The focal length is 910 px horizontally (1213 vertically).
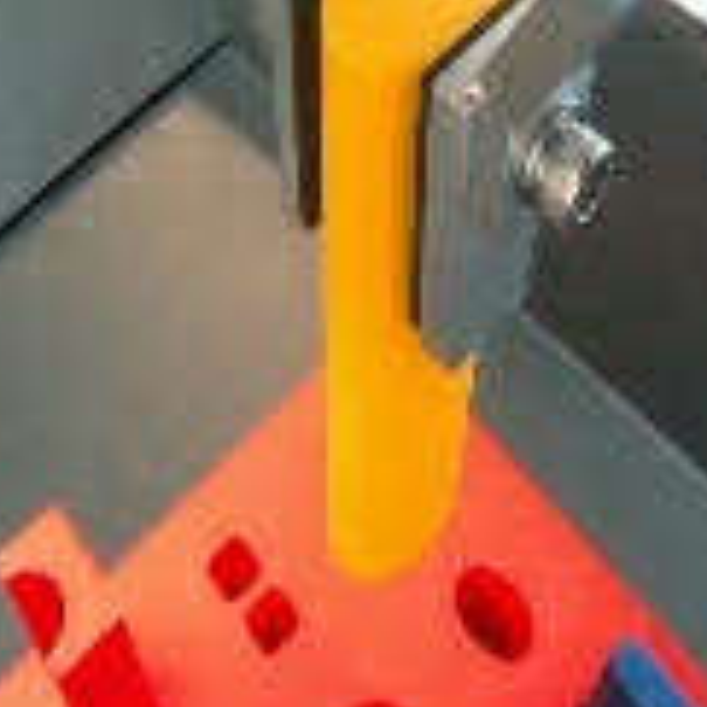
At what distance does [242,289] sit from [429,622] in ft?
0.670

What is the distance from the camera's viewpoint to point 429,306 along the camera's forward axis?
137mm

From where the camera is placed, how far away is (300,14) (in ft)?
0.444

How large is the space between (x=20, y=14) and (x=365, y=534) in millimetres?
448

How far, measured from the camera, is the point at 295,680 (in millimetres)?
368

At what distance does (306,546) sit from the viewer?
395mm

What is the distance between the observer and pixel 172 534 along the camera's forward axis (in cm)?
39.7

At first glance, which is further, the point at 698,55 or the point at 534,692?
the point at 698,55

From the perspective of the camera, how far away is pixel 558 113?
0.113 m

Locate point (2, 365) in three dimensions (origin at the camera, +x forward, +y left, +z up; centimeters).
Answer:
(49.6, 19.1, -0.5)

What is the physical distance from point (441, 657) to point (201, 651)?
99mm

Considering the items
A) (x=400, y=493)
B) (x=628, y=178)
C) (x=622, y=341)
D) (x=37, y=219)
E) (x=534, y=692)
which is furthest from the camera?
(x=37, y=219)

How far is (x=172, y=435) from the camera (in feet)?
1.567

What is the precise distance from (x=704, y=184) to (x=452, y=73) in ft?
1.135

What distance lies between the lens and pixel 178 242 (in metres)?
0.538

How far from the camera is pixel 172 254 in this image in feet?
1.748

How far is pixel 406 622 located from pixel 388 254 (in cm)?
26.0

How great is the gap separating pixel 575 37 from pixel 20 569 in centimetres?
22.8

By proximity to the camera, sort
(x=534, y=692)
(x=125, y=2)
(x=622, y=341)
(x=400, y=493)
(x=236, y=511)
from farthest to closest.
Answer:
1. (x=125, y=2)
2. (x=622, y=341)
3. (x=236, y=511)
4. (x=534, y=692)
5. (x=400, y=493)

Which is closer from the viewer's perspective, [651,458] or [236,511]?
[236,511]

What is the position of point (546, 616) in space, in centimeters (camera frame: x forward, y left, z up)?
(38.3, -8.2, -8.4)

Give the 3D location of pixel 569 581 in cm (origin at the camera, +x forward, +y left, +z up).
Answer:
(39.1, -9.4, -7.4)

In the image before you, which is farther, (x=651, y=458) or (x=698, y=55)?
(x=651, y=458)
